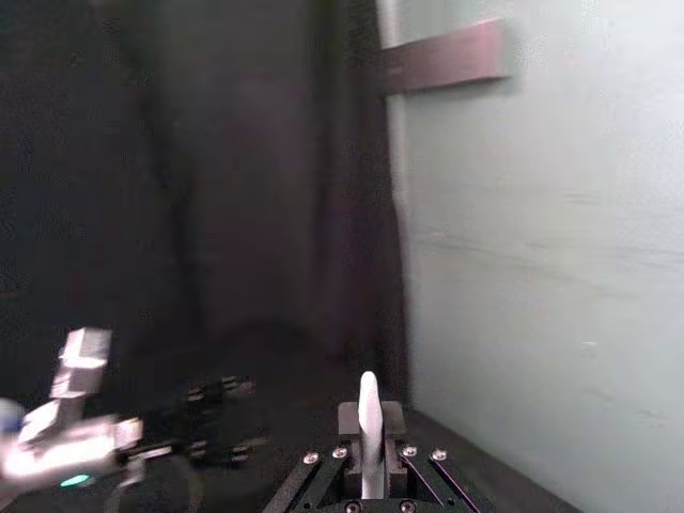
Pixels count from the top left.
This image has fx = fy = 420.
Measured from the camera, point (344, 327) sits behind point (67, 154) by 306 millimeters.
In the real scene, point (20, 281) and point (79, 460) are separated by 470 millimeters, point to point.
Along the camera's viewing axis, point (465, 323) is 901 millimeters out.
As for point (592, 301) and point (79, 460), the farther away is point (592, 301).
Of point (20, 281) and point (626, 174), the one nearer the lens is point (626, 174).
The distance of point (592, 301) from point (344, 327) is about 532 millimeters.
